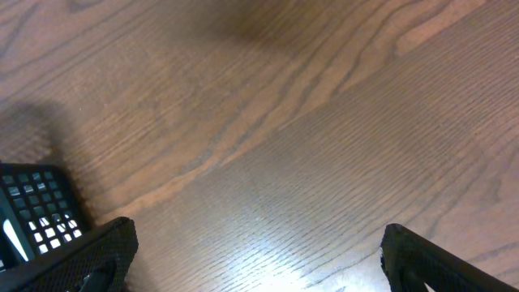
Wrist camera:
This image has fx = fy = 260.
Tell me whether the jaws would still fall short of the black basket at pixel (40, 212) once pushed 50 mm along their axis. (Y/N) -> Y
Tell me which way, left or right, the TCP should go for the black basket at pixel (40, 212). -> left
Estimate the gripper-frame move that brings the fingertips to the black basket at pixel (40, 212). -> left 214 mm, down 96 mm, forward 133 mm
